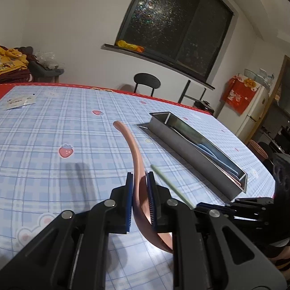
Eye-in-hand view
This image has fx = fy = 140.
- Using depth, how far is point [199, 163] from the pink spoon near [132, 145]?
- Close to 0.195 m.
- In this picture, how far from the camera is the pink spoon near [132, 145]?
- Depth: 0.133 m.
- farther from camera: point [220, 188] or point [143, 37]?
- That would be point [143, 37].
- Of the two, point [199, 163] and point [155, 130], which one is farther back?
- Point [155, 130] is more distant.
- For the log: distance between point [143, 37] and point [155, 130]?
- Just about 1.262 m.
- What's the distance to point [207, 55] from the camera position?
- 1.466 m, roughly.
